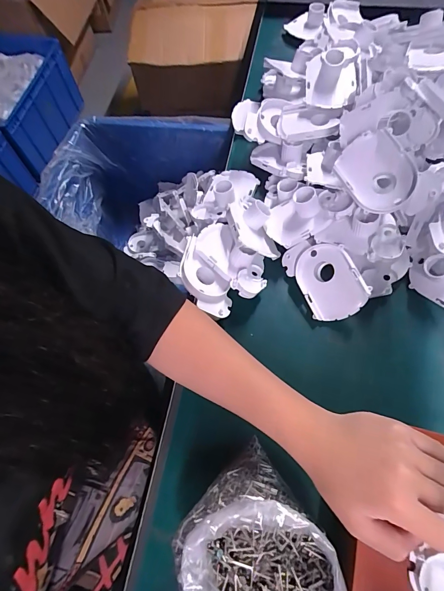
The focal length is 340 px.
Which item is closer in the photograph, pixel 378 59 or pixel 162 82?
pixel 378 59

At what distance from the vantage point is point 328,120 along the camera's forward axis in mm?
444

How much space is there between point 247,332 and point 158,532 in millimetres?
214

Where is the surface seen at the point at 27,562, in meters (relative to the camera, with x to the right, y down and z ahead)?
(-0.123, 0.169, 0.213)

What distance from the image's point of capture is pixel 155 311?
12.95 inches

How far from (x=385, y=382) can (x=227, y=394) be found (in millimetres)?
183

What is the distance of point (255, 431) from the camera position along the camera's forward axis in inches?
13.64

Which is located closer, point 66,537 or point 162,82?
point 66,537

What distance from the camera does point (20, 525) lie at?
0.695 ft

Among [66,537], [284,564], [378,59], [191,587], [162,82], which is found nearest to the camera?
[191,587]

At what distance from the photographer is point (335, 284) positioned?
1.251 ft

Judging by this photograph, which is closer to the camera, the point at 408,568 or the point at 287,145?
the point at 408,568

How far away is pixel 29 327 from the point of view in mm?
201

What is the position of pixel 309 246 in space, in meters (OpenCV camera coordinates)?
(0.104, -0.059, 0.398)

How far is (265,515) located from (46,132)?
151.3 cm

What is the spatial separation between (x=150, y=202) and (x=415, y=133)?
671mm

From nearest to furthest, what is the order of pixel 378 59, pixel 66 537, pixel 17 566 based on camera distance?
1. pixel 17 566
2. pixel 66 537
3. pixel 378 59

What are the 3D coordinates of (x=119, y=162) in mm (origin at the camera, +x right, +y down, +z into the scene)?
(-247, -321, 809)

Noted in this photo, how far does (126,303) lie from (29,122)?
4.338 ft

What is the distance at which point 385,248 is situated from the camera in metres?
0.366

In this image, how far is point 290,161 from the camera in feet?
1.450

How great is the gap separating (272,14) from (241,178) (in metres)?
0.395

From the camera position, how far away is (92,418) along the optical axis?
245mm
